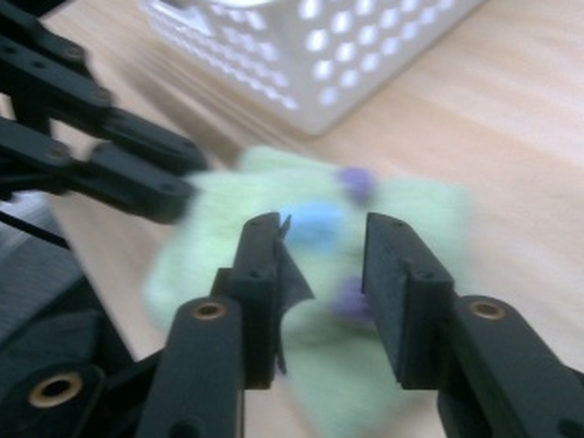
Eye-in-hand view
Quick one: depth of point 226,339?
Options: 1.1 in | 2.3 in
2.3 in
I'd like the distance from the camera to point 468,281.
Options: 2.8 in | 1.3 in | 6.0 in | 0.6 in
6.0 in
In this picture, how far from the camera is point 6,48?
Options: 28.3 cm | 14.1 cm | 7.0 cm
14.1 cm
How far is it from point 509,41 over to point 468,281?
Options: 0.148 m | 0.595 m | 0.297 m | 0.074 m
0.148 m
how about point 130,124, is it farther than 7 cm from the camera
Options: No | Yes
Yes
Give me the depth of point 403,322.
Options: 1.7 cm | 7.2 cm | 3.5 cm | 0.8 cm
7.2 cm
